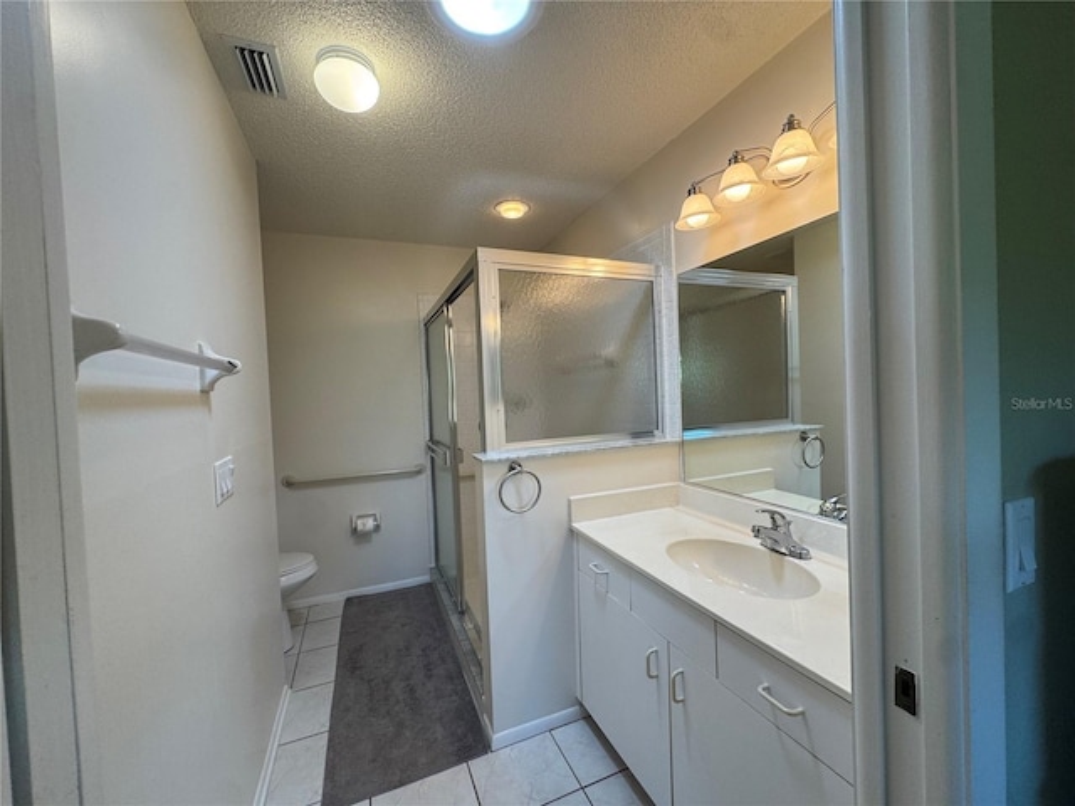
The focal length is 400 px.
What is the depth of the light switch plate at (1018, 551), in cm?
52.2
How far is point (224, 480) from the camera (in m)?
1.238
